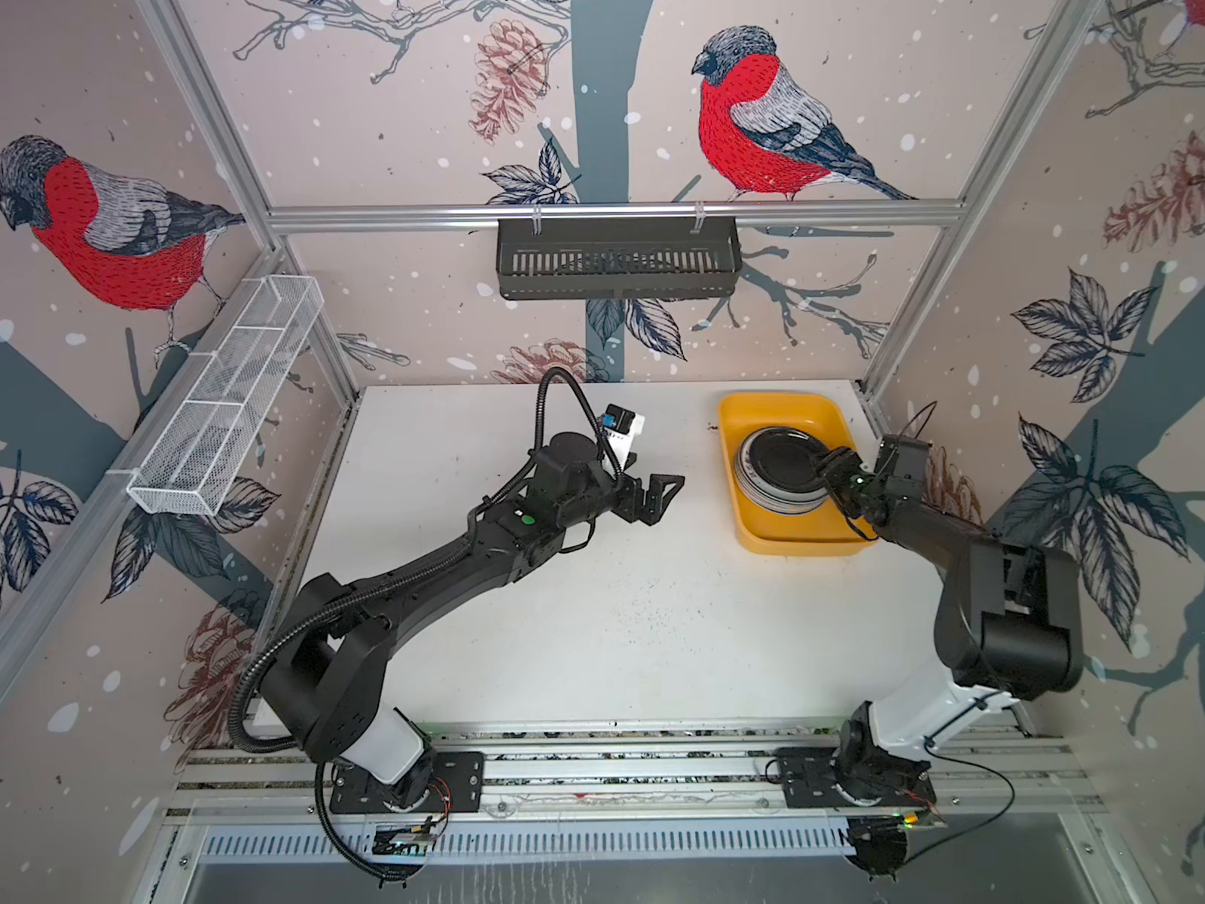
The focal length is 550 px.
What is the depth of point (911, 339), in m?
1.127
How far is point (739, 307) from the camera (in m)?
1.128
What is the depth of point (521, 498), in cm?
66.3
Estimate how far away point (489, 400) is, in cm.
124.7
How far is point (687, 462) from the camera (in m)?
1.097
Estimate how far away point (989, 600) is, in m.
0.485
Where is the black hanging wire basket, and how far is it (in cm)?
(657, 262), 106.9 cm
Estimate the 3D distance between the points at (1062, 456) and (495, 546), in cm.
78.0
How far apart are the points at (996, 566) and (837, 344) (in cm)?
78.8
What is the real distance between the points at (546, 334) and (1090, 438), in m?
0.897
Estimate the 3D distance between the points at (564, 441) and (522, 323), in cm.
56.9
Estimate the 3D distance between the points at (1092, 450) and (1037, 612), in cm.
34.1
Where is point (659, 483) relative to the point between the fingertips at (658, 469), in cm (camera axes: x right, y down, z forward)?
-1.3, 1.1, -10.1
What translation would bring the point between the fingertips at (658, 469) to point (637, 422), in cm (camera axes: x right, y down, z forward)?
-3.9, -6.7, -8.5
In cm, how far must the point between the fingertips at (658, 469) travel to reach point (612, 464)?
14.1
